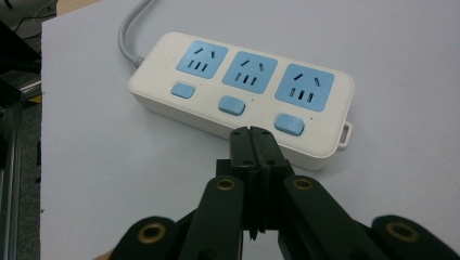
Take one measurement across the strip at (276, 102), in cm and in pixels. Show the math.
Physical span ≈ 17.4 cm
Endpoints: (149, 55), (350, 130)
Span in pixels = sqrt((350 - 149)^2 + (130 - 55)^2) = 215 px
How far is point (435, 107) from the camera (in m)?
0.18
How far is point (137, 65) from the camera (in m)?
0.21
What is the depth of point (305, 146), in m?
0.15
